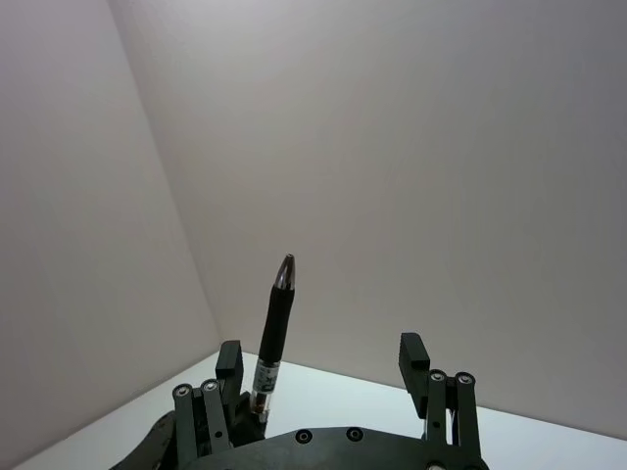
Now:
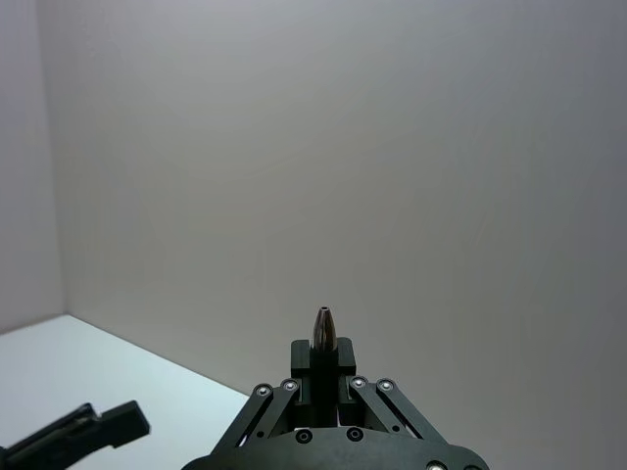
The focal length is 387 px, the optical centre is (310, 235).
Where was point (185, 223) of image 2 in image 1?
[289, 244]
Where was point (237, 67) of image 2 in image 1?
[291, 94]
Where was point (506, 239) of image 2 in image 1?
[595, 156]
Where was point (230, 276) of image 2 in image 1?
[339, 280]
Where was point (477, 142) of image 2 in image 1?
[528, 70]
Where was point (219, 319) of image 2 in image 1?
[342, 322]
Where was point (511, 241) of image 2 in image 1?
[603, 156]
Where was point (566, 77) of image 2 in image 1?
out of view
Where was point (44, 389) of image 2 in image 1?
hidden
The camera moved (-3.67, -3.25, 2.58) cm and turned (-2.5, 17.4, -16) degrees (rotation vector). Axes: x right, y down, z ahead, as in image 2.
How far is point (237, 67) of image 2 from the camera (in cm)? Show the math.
In image 1: (291, 94)
Lens distortion: small
Corrected for the turn = (291, 94) rotated by (2.5, -17.4, 16) degrees = (214, 51)
Shift in x = 214 - 237 = -23 px
Pixels from centre = 214 - 310 = -96 px
Depth = (focal length * move right - pixels from centre * move ahead) / shift = (387 * (-3.67) - (-96) * 2.58) / (-23) = (-1420.29 - (-247.68)) / (-23) = -1172.61 / (-23) = 51.0 cm
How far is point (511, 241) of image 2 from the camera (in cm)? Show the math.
In image 1: (603, 156)
Lens distortion: small
Corrected for the turn = (603, 156) rotated by (2.5, -17.4, 16) degrees = (461, 209)
Shift in x = 461 - 511 = -50 px
Pixels from centre = 461 - 310 = 151 px
Depth = (focal length * move right - pixels from centre * move ahead) / shift = (387 * (-3.67) - 151 * 2.58) / (-50) = (-1420.29 - 389.58) / (-50) = -1809.87 / (-50) = 36.2 cm
